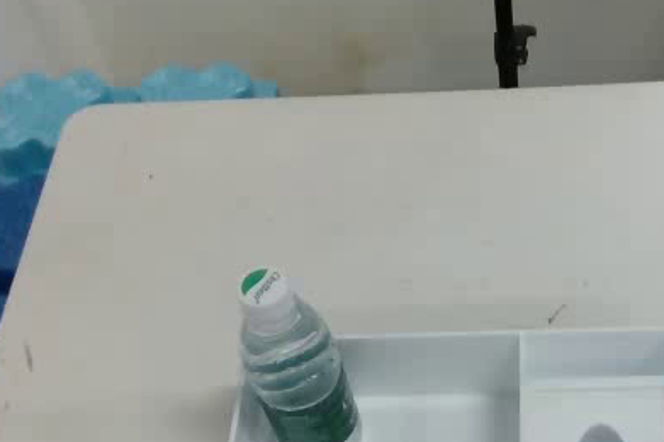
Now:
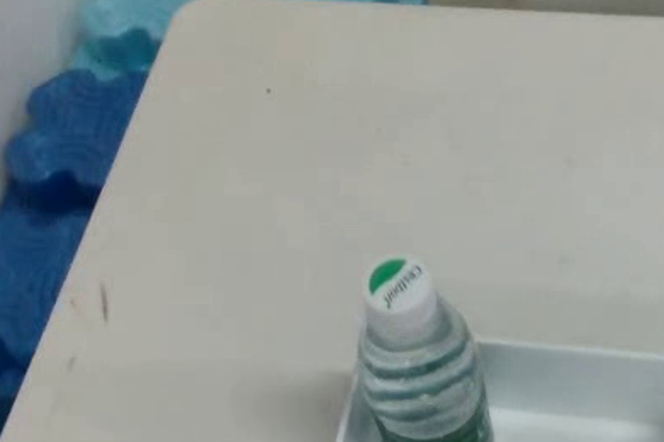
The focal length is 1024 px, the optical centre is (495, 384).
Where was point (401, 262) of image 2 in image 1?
[264, 271]
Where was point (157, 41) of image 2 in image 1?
[50, 149]
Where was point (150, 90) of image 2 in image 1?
[48, 188]
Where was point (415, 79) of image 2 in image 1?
[271, 155]
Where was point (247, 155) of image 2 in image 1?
[137, 229]
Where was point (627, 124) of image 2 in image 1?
[445, 173]
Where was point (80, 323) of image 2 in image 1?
[10, 375]
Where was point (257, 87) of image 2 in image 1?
[140, 175]
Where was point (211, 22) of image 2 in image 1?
[96, 128]
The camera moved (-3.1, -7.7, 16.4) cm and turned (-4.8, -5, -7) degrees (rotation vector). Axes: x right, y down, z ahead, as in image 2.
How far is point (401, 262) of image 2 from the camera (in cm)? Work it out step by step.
Same point in image 1: (264, 271)
Lens distortion: small
Without the rotation = (264, 271) rotated by (4.8, 5, 7) degrees = (374, 164)
Disparity in y = 164 - 262 = -98 px
Pixels from centre = 164 - 384 = -220 px
Depth = (focal length * move down - pixels from centre * move ahead) / disparity = (1024 * (-7.7) - (-220) * 16.4) / (-98) = (-7884.8 - (-3608)) / (-98) = -4276.8 / (-98) = 43.6 cm
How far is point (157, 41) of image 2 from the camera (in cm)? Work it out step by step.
Same point in image 1: (50, 149)
Lens distortion: small
Without the rotation = (50, 149) rotated by (4.8, 5, 7) degrees = (179, 19)
Disparity in x = 179 - 157 = 22 px
Pixels from centre = 179 - 495 = -316 px
Depth = (focal length * move right - pixels from centre * move ahead) / disparity = (1024 * (-3.1) - (-316) * 16.4) / 22 = (-3174.4 - (-5182.4)) / 22 = 2008 / 22 = 91.3 cm
